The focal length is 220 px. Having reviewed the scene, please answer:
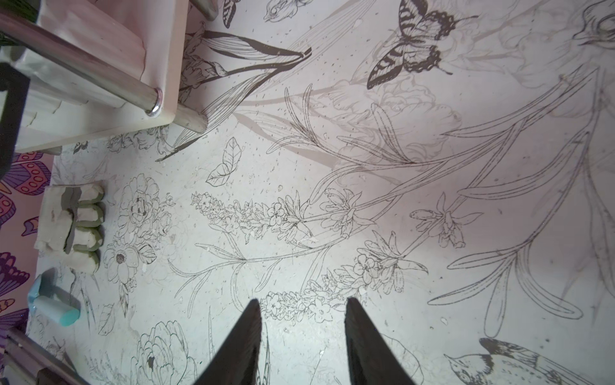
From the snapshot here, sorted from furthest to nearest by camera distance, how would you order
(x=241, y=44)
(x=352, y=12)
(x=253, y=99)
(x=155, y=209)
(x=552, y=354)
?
(x=155, y=209)
(x=241, y=44)
(x=253, y=99)
(x=352, y=12)
(x=552, y=354)

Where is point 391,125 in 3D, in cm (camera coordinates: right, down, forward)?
(8.0, -5.2, 19.2)

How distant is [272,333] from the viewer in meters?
0.218

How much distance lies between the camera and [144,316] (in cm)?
30.4

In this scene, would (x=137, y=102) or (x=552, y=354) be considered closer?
(x=552, y=354)

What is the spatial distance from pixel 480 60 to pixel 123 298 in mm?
508

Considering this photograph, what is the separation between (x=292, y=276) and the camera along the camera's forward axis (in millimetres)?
216

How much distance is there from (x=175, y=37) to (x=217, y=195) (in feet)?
0.567

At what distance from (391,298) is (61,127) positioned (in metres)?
0.512

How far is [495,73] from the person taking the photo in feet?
0.538

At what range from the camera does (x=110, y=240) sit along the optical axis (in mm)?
364

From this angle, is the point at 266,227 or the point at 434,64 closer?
the point at 434,64

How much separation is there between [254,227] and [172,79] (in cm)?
17.8

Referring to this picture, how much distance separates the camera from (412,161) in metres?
0.181

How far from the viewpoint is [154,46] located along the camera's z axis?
0.819ft

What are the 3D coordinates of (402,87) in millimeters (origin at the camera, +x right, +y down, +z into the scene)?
(89, -83, 192)

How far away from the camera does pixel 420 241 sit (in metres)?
0.172

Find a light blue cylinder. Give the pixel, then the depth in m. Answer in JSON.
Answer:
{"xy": [55, 306], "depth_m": 0.377}
